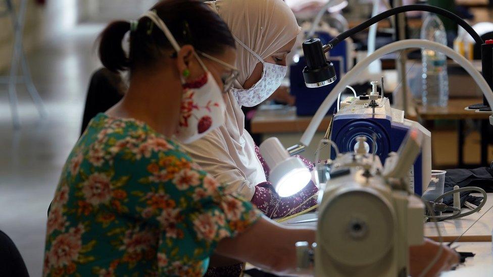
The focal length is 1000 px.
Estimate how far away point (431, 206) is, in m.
2.16
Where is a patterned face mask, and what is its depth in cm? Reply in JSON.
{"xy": [262, 84], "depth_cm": 252.5}
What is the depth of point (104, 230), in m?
1.70
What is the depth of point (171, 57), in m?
1.74
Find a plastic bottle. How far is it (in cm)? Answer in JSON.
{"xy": [434, 64], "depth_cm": 397.3}
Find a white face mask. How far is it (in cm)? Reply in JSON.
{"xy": [196, 98], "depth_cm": 176.2}
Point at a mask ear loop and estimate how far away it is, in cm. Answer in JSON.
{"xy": [170, 37], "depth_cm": 172.9}
